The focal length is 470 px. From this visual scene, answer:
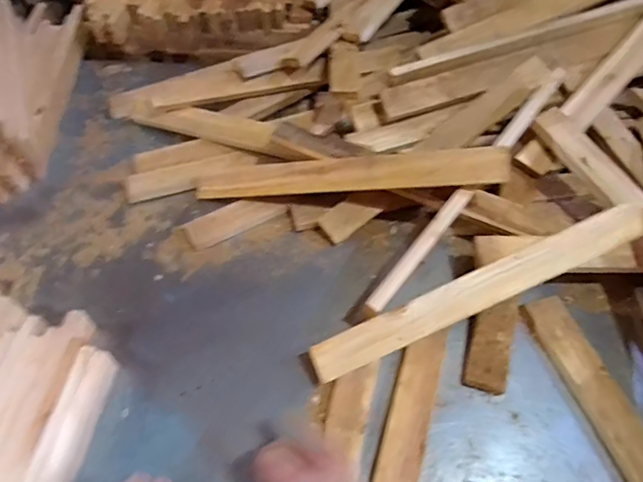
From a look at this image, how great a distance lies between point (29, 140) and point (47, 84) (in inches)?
7.18

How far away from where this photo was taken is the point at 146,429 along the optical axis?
1.937ft

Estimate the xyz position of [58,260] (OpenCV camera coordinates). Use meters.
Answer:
(-0.425, 0.031, 0.745)

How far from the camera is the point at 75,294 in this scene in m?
0.711

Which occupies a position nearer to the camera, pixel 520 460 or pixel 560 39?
pixel 520 460

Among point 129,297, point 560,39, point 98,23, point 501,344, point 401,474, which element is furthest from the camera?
point 98,23

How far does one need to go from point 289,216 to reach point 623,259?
49.8 centimetres

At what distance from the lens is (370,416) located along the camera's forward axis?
1.976 ft

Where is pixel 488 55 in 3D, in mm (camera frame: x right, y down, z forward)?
(299, -333, 846)

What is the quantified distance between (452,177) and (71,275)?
1.972ft

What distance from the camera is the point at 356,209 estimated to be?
29.59 inches

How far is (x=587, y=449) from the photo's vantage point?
58.2 cm

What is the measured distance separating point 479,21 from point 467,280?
525 mm

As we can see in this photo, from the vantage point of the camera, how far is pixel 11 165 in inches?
31.60

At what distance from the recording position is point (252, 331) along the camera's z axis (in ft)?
2.194

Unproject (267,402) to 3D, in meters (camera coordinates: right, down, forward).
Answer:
(-0.070, 0.209, 0.605)

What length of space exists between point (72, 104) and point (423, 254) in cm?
79.8

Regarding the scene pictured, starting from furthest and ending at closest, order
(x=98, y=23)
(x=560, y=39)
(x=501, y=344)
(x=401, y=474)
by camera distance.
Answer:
(x=98, y=23) > (x=560, y=39) > (x=501, y=344) > (x=401, y=474)

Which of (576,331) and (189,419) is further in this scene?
(576,331)

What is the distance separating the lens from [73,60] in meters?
1.011

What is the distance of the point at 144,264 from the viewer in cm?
73.8

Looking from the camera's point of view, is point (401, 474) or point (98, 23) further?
point (98, 23)

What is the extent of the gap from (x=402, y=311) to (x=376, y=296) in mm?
40
